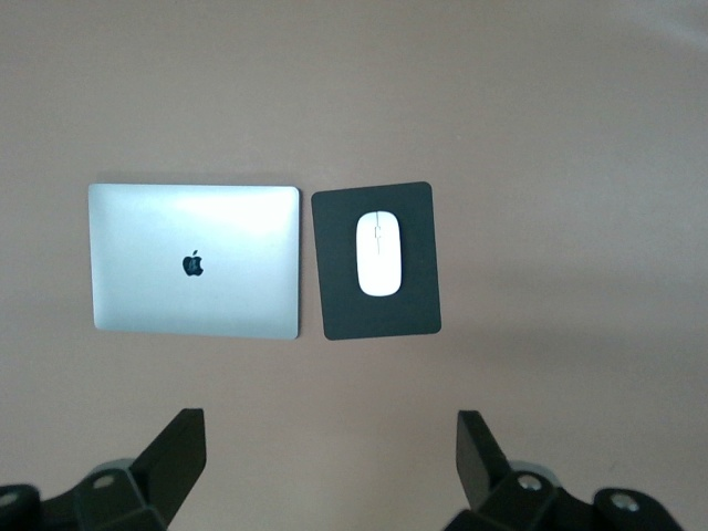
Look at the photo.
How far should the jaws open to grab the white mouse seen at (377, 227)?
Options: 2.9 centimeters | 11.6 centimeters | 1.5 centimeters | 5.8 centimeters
5.8 centimeters
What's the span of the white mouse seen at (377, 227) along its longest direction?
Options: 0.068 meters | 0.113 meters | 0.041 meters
0.113 meters
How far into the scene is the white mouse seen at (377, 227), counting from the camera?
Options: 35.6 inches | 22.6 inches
22.6 inches
